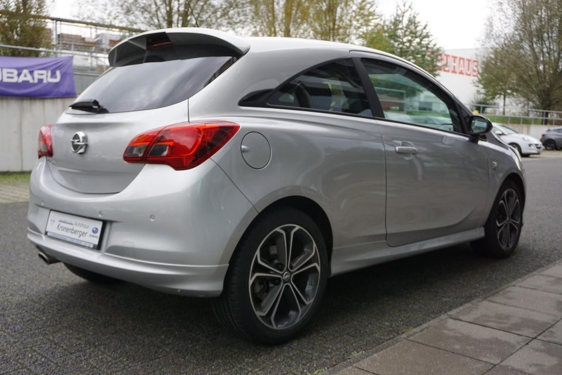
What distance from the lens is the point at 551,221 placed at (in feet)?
25.1

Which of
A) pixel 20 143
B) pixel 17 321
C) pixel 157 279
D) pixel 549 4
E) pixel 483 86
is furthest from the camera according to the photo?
pixel 483 86

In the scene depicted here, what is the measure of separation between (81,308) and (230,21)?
17.1 metres

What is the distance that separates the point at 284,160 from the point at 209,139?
453 mm

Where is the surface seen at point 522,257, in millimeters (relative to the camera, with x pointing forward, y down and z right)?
(5578, 637, 2199)

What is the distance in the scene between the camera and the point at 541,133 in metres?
40.9

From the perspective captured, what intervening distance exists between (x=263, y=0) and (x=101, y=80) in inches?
678

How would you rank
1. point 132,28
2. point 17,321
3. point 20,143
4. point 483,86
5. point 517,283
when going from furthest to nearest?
point 483,86, point 132,28, point 20,143, point 517,283, point 17,321

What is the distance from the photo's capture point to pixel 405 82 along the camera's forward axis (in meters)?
4.42

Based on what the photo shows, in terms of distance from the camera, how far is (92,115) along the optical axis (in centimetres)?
345

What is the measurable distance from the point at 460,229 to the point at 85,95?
2930mm

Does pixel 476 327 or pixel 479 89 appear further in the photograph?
pixel 479 89

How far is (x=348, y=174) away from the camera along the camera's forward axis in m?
3.59

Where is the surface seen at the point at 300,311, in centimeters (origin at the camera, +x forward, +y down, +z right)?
(342, 69, 11)

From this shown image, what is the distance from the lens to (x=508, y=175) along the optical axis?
535 centimetres

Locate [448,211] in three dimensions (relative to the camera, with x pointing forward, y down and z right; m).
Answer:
(4.52, 0.17, 1.23)

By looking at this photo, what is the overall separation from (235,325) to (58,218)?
1.19 m

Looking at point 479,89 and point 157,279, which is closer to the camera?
point 157,279

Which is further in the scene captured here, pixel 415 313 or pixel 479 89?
pixel 479 89

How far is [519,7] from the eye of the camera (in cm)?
4350

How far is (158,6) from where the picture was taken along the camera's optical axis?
19.3 metres

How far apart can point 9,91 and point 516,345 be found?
42.4 ft

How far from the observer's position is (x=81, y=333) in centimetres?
345
